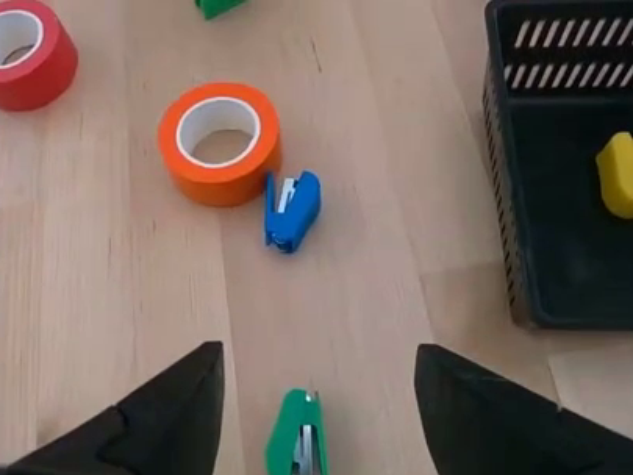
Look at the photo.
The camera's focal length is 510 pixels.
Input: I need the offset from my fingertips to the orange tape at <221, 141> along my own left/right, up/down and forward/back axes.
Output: Left: 4.2 centimetres, up: 2.9 centimetres, forward: 19.0 centimetres.
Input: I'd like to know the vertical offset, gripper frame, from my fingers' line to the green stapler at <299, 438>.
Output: Down: 7.7 centimetres.
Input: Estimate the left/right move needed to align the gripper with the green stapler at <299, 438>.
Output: Left: 0.2 centimetres.
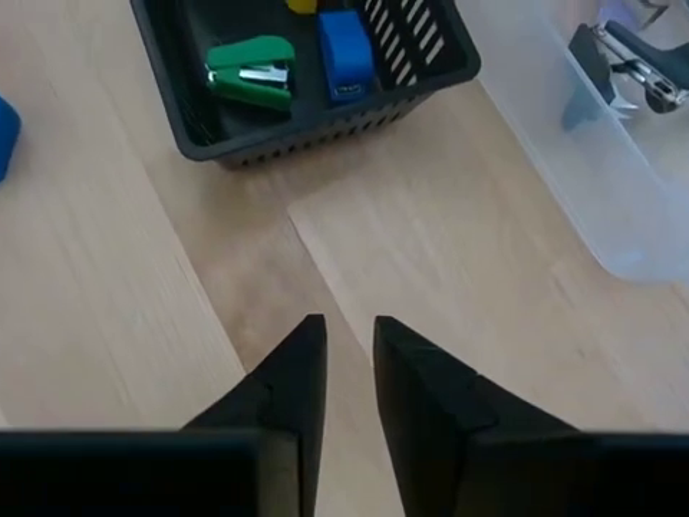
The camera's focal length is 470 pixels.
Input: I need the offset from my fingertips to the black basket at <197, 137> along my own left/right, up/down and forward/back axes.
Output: Left: 5.2 centimetres, up: 3.7 centimetres, forward: 7.8 centimetres.
